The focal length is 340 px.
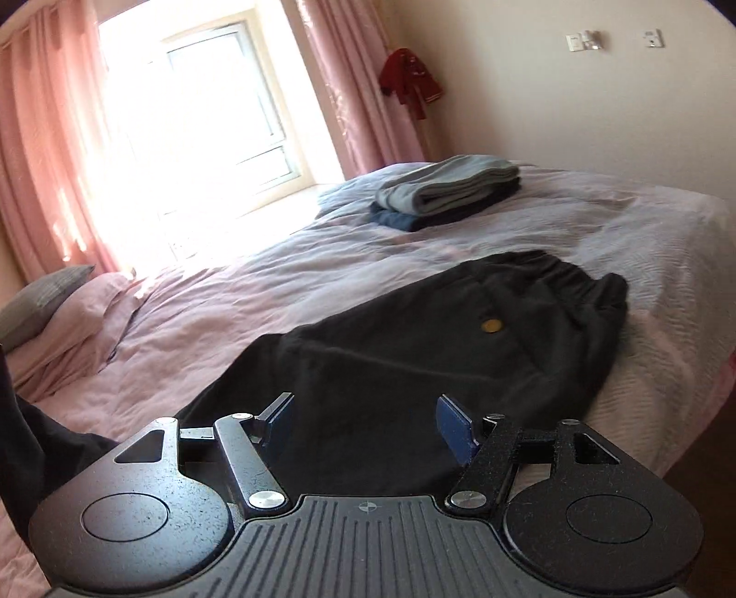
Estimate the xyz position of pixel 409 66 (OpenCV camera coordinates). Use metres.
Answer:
(0.294, -1.615, 1.788)

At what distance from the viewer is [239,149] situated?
2.46 meters

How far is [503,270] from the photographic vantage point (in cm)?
31.0

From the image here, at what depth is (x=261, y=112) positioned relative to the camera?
2442 millimetres

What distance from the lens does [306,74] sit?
1788 mm

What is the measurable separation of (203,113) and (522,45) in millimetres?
2346

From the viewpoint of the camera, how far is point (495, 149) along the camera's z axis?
191.5 centimetres

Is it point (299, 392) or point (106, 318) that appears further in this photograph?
point (106, 318)

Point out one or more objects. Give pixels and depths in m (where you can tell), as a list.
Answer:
- bed (598, 230): 0.400 m
- pants (414, 350): 0.286 m
- window (198, 106)

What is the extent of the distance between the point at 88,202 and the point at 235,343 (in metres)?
1.77

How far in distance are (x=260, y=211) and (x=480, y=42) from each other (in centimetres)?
195.4

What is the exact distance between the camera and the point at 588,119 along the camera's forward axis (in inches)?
47.19

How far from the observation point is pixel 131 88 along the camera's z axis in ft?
5.82

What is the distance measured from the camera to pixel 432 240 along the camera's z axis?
0.59 meters

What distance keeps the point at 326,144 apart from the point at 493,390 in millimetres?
2300

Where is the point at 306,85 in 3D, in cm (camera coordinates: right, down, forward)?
(-38.4, -152.7, 188.8)

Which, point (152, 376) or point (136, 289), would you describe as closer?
point (152, 376)

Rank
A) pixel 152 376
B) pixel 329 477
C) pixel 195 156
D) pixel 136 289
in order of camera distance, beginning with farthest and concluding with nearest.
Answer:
1. pixel 195 156
2. pixel 136 289
3. pixel 152 376
4. pixel 329 477
